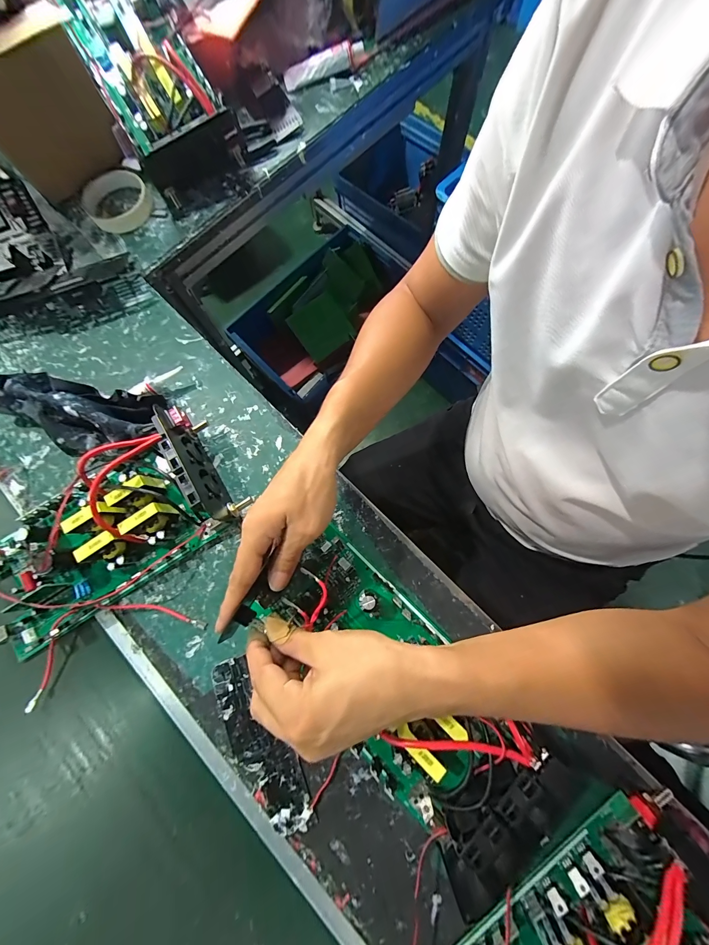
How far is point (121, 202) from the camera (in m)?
0.417
